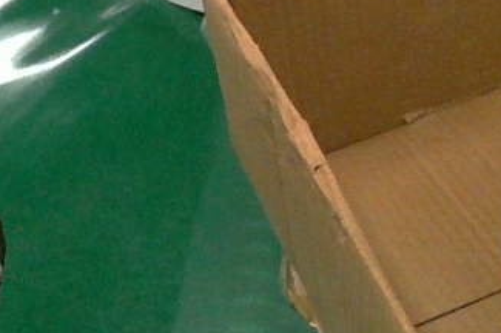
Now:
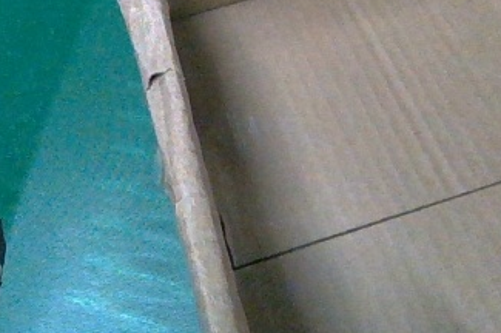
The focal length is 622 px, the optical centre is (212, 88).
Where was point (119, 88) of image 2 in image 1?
[240, 227]
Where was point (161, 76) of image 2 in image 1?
[321, 166]
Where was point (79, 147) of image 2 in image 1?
[215, 274]
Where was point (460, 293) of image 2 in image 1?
out of view
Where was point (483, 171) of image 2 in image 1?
out of view
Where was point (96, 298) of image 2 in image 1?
out of view
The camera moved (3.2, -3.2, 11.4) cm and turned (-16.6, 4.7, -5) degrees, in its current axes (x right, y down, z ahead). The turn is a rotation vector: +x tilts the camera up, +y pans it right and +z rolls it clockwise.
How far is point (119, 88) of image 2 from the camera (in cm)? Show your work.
Same point in image 1: (240, 227)
Lens distortion: small
Corrected for the turn = (240, 227) rotated by (16.6, -4.7, 5) degrees = (184, 44)
Disparity in x = 184 - 119 = 65 px
Pixels from centre = 184 - 212 = -28 px
Depth = (focal length * move right - pixels from centre * move ahead) / disparity = (622 * 3.2 - (-28) * 11.4) / 65 = (1990.4 - (-319.2)) / 65 = 2309.6 / 65 = 35.5 cm
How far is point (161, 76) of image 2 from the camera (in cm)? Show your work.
Same point in image 1: (321, 166)
Lens distortion: small
Corrected for the turn = (321, 166) rotated by (16.6, -4.7, 5) degrees = (270, -8)
Disparity in x = 270 - 161 = 109 px
Pixels from centre = 270 - 212 = 58 px
Depth = (focal length * move right - pixels from centre * move ahead) / disparity = (622 * 3.2 - 58 * 11.4) / 109 = (1990.4 - 661.2) / 109 = 1329.2 / 109 = 12.2 cm
